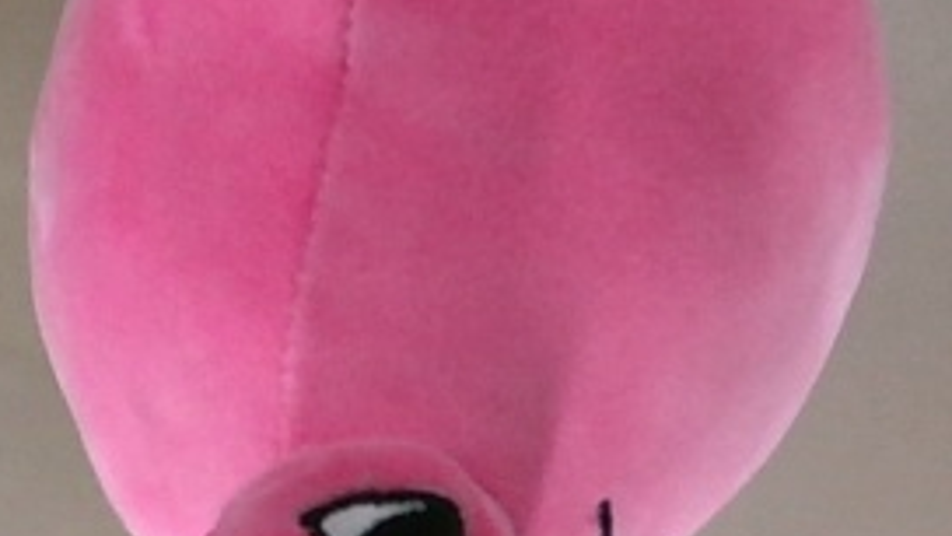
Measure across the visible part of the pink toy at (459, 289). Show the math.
Real size ≈ 13.1 cm
Endpoints: (80, 417), (883, 148)
Size in pixels = √((883 − 80)² + (417 − 148)²) = 847 px
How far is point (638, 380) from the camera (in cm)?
19.1
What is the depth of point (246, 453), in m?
0.181
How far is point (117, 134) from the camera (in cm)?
19.7
